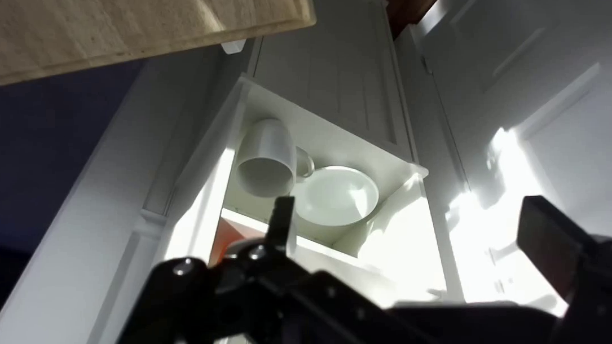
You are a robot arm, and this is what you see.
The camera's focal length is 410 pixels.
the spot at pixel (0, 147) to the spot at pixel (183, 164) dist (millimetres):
900
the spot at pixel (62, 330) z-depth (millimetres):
611
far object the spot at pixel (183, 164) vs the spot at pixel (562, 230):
spot at pixel (183, 164)
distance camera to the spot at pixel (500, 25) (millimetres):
1017
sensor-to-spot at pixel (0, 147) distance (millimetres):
1415
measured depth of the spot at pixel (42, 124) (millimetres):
1468
